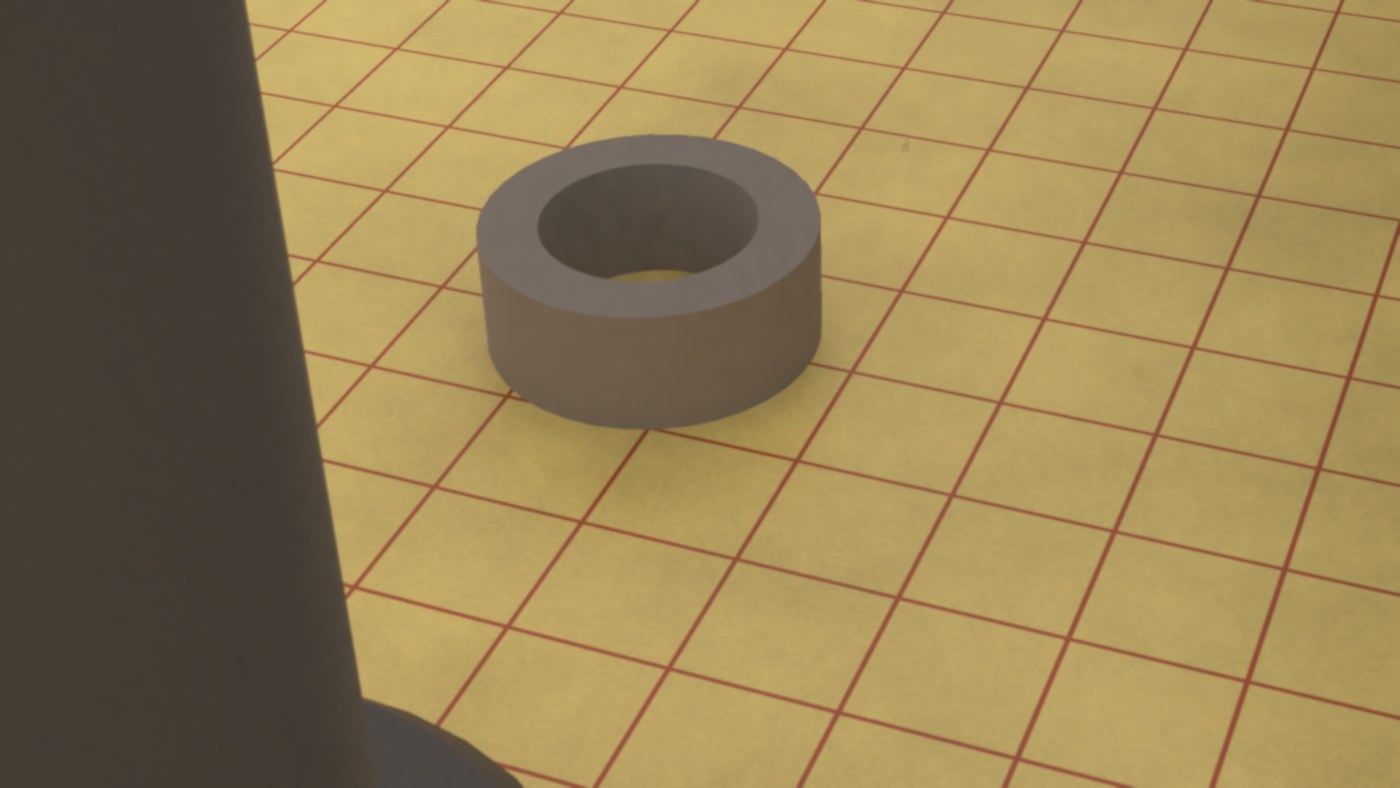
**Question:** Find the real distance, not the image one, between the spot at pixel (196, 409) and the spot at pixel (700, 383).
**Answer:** 6.9 inches

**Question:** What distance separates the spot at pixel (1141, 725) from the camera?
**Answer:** 11.0 inches

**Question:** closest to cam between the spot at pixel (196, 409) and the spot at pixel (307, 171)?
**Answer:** the spot at pixel (196, 409)

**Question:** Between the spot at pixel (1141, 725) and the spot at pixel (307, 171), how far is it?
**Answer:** 7.1 inches

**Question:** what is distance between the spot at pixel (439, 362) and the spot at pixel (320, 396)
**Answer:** 0.7 inches

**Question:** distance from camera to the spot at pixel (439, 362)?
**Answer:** 13.7 inches

